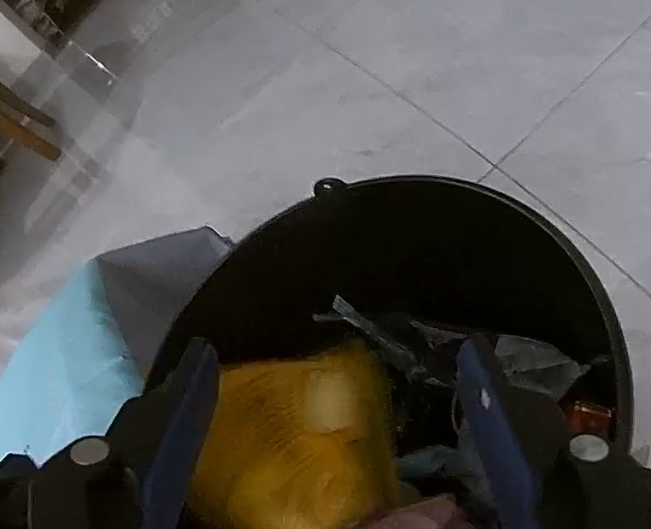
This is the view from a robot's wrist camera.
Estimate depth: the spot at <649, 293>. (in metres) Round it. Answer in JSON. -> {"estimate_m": 0.46}
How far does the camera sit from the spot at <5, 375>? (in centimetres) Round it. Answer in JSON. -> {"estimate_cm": 42}
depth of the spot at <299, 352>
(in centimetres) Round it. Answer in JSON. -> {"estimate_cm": 32}
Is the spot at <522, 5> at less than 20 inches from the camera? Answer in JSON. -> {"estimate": false}
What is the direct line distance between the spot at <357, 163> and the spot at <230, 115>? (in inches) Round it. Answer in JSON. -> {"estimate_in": 16}
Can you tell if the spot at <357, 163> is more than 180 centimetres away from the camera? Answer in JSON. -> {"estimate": false}
